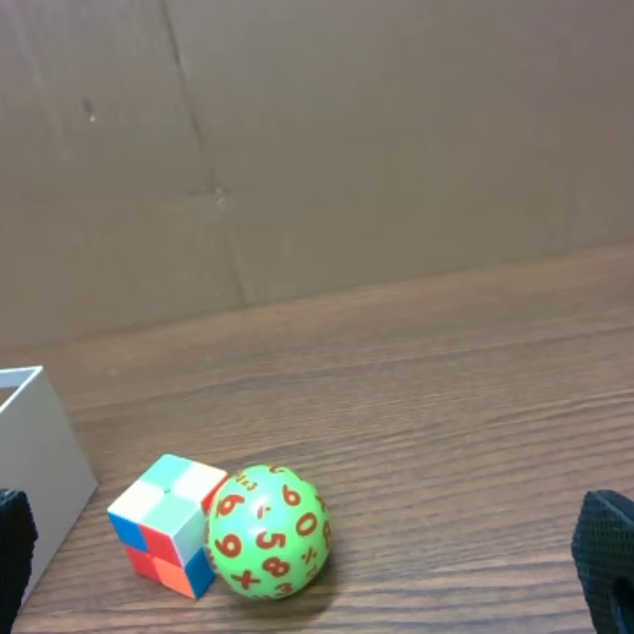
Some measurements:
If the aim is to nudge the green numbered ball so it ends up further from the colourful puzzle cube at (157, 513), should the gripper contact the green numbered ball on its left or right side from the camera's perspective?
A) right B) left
B) left
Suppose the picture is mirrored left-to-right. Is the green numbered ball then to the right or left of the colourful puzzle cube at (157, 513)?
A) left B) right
A) left
